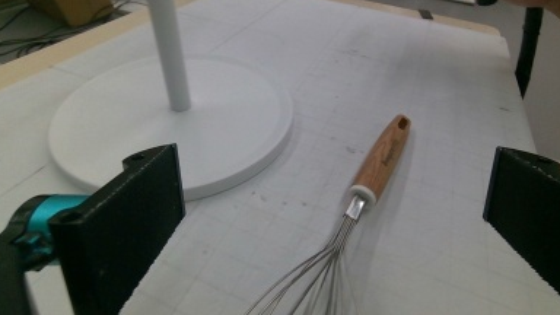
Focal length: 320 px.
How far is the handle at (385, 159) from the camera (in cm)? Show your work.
Physical size ≈ 2.1 cm
Endpoints: (371, 151), (395, 164)
Size in pixels = √((395 − 371)² + (164 − 151)²) = 27 px
Depth = focal length × physical size / size in pixels = 320 × 2.1 / 27 = 24.9 cm
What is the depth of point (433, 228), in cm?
22.4
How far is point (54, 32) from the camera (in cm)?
175.8
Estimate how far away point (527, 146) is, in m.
0.302
